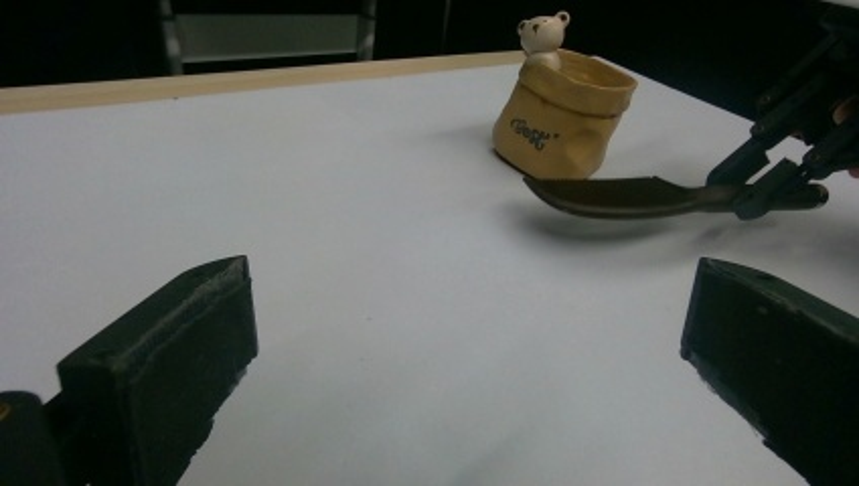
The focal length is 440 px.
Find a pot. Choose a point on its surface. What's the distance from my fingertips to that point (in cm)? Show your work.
Where the fingertips would meet: at (467, 272), depth: about 11.4 cm
Pot: at (562, 116), depth: about 29.0 cm
Ahead = object depth - fingertip depth = 29.0 - 11.4 = 17.6 cm
Right of the fingertips: about 7.8 cm
Down from the fingertips: about -9.1 cm
Straight-line distance = sqrt(ahead^2 + right^2 + down^2) = sqrt(17.6^2 + 7.8^2 + (-9.1)^2) = 21.3 cm
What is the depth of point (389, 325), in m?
0.199
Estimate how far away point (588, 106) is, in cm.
28.0
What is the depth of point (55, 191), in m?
0.227
